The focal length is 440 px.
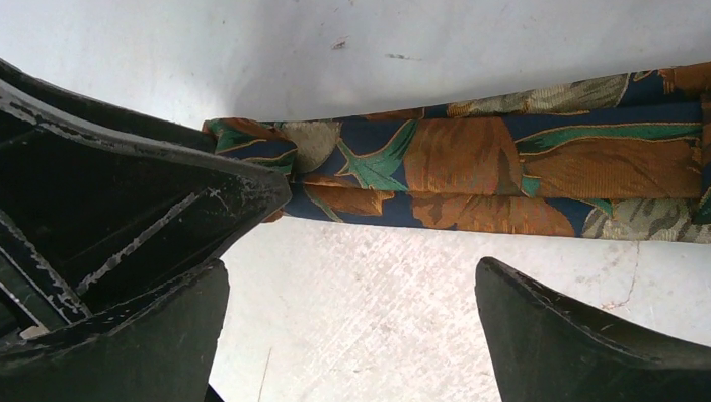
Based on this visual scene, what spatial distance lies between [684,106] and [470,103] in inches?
2.84

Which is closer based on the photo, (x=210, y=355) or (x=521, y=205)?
(x=210, y=355)

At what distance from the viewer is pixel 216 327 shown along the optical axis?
5.34 inches

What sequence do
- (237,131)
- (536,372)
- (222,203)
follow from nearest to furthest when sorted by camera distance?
1. (536,372)
2. (222,203)
3. (237,131)

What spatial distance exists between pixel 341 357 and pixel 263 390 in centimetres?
7.4

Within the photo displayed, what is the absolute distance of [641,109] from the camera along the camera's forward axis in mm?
152

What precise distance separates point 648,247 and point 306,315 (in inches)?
6.86

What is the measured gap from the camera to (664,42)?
0.504ft

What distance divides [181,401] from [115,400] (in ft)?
0.105

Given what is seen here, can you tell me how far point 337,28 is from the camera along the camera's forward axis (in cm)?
21.0

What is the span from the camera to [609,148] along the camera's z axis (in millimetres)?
156

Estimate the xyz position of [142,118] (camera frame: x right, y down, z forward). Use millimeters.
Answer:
(-92, -35, 187)

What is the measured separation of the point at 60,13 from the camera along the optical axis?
0.305 metres

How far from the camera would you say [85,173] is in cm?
11.7

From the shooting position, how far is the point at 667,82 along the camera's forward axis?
0.149m

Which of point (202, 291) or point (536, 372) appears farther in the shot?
point (202, 291)

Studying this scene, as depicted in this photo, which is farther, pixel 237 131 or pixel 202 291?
pixel 237 131

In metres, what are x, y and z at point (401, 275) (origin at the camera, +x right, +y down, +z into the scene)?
(0.023, 0.038, 0.220)

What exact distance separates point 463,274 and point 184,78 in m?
0.196

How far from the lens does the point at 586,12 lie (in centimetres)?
16.3

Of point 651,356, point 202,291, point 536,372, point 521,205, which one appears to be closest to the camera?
point 651,356

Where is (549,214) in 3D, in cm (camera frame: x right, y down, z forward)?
(7.8, 0.5, 17.5)

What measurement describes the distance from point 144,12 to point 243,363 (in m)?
0.232
